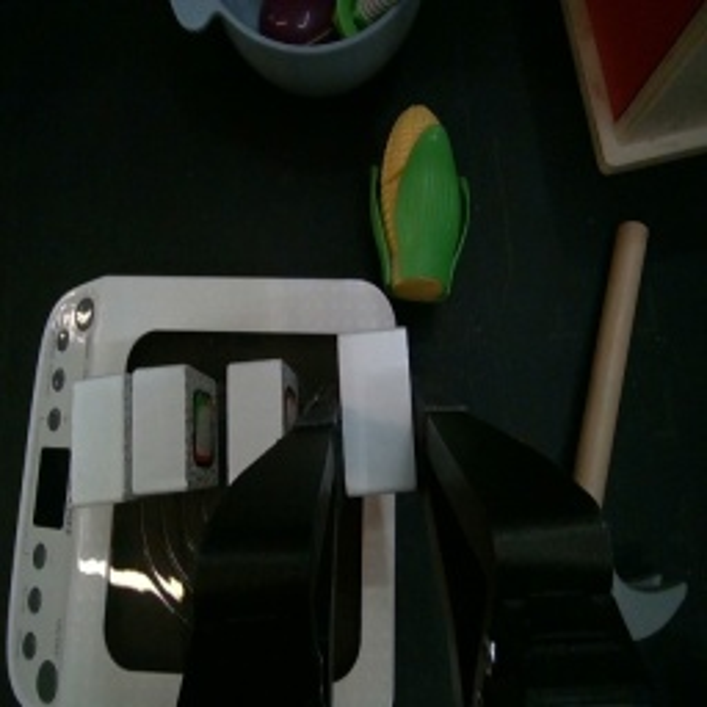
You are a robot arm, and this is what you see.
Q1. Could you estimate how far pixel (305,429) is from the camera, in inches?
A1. 4.3 in

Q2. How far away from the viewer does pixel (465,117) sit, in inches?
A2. 9.9 in

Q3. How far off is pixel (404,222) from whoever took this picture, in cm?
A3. 20.3 cm

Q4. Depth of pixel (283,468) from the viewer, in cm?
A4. 9.3 cm

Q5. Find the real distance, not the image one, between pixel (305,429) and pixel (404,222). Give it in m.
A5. 0.117 m

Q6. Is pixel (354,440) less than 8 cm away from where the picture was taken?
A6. No

